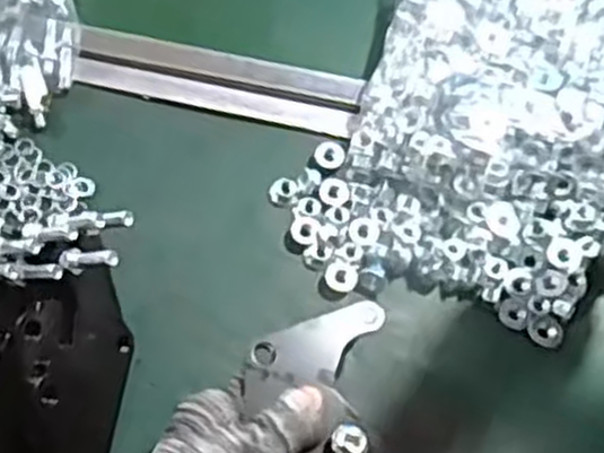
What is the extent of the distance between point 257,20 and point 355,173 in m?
0.138

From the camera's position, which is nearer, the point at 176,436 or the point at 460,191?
the point at 176,436

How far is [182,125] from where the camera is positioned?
515mm

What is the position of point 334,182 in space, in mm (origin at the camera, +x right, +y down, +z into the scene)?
(18, -25, 502)

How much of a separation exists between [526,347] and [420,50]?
6.76 inches

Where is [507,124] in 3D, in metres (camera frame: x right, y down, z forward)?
(0.109, -0.056, 0.493)

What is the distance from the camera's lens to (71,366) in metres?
0.436

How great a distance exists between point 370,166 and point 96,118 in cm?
16.4

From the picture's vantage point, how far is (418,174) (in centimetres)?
49.7

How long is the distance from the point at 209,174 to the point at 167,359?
111mm

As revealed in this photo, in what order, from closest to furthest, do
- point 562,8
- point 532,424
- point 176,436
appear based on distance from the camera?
point 176,436 < point 532,424 < point 562,8

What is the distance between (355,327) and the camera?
441mm

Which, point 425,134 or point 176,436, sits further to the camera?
point 425,134

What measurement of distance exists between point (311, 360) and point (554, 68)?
0.218m

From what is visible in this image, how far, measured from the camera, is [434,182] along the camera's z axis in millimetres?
496

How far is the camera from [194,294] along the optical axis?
48.0 cm

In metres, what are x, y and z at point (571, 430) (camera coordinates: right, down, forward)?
(0.133, 0.102, 0.473)

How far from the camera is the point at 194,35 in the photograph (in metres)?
0.562

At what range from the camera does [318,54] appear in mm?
568

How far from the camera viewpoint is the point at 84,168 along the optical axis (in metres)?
0.498

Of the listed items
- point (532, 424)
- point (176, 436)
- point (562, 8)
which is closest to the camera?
point (176, 436)

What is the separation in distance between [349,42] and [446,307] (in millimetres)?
186
